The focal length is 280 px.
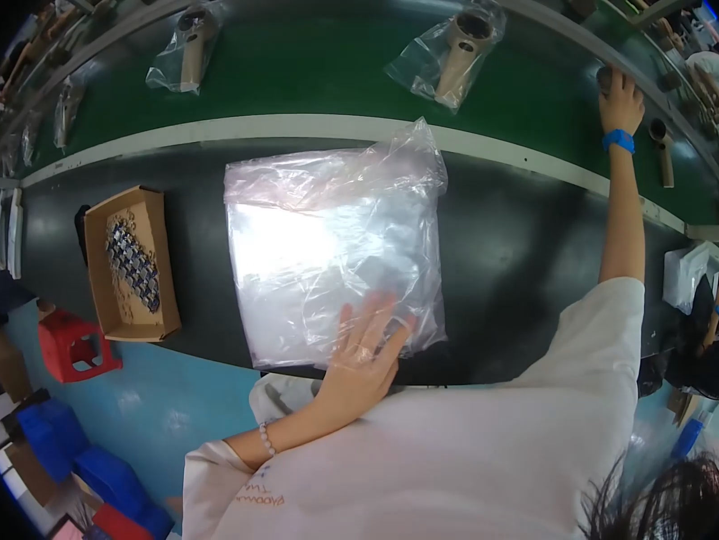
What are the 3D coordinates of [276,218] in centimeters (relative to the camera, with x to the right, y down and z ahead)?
(-9.7, -6.0, 30.9)

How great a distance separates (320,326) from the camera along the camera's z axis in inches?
13.04

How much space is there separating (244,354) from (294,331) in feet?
0.29

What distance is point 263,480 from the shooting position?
20.2cm

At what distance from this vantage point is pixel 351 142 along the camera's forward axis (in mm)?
302

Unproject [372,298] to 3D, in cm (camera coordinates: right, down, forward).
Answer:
(1.5, 3.3, 32.4)

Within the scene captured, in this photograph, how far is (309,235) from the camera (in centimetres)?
31.3

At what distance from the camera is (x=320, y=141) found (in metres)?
0.30

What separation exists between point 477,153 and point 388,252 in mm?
174

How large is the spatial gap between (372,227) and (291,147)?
14.0 cm

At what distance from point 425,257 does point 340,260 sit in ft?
0.33

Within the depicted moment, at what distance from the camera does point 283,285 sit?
319 mm

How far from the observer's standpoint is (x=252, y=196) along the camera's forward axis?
0.29m

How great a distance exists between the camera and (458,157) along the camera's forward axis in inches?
12.31

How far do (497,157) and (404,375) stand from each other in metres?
0.32

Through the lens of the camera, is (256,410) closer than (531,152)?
No

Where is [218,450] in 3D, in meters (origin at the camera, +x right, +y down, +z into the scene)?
(-0.195, 0.245, 0.280)

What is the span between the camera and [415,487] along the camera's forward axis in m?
0.17

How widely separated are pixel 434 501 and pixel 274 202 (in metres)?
0.33
